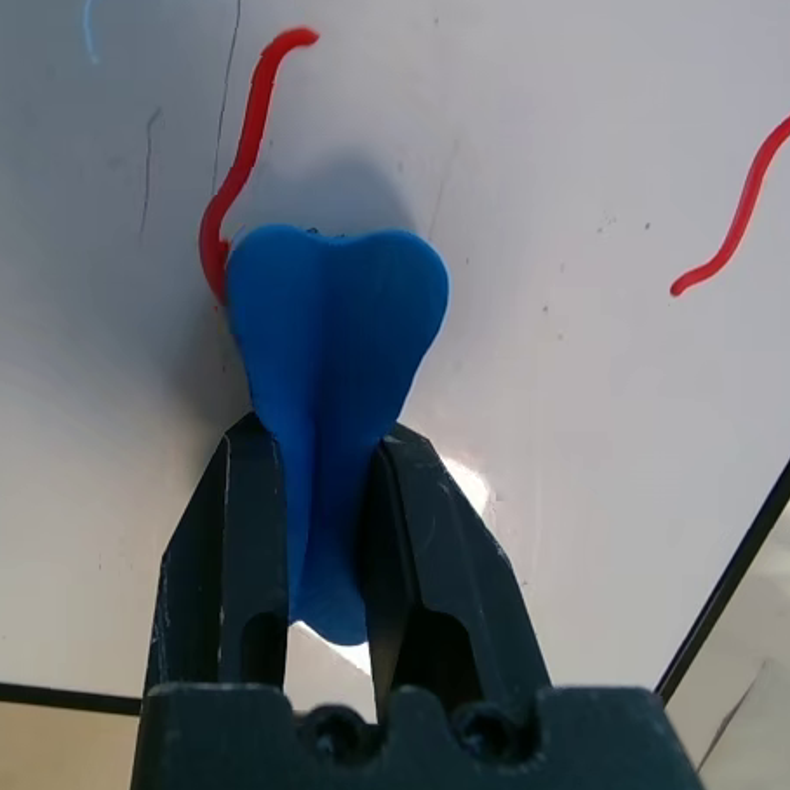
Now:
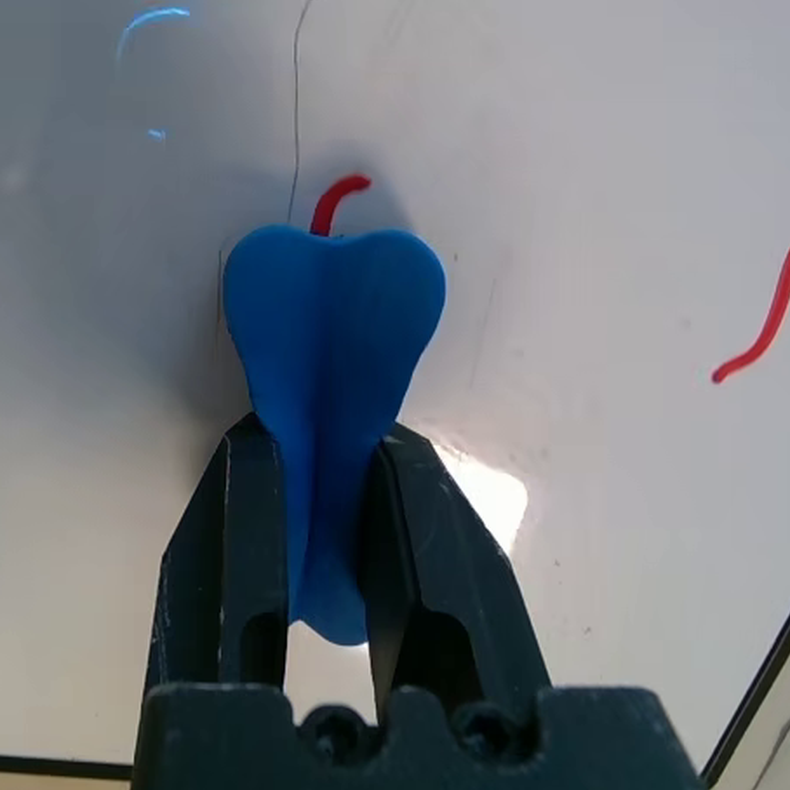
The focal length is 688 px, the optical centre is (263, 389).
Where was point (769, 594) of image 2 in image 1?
[718, 533]
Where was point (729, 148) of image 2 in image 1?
[702, 28]
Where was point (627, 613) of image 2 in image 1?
[572, 545]
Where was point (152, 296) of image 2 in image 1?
[71, 151]
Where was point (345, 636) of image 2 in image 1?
on the gripper
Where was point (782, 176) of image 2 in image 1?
[755, 64]
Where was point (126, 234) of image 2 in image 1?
[44, 75]
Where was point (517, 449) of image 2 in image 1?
[464, 354]
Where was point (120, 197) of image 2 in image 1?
[38, 31]
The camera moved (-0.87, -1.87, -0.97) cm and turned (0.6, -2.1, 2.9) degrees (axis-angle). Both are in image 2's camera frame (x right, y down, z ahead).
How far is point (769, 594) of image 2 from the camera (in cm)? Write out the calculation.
Same point in image 1: (718, 533)
Lens distortion: too large to triangulate
Depth by eye ≈ 15.5 cm
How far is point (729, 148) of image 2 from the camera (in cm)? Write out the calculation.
Same point in image 1: (702, 28)
Lens distortion: small
With the camera's turn undone = (702, 28) rotated by (-0.6, 2.1, -2.9) degrees = (716, 6)
Shift in y = 6 - 148 = -142 px
Pixels from centre = 6 - 389 = -383 px
Depth = (focal length × move down - pixels from centre × move ahead) / shift = (688 × (-1.87) - (-383) × (-0.97)) / (-142) = (-1286.56 - 371.51) / (-142) = -1658.07 / (-142) = 11.7 cm
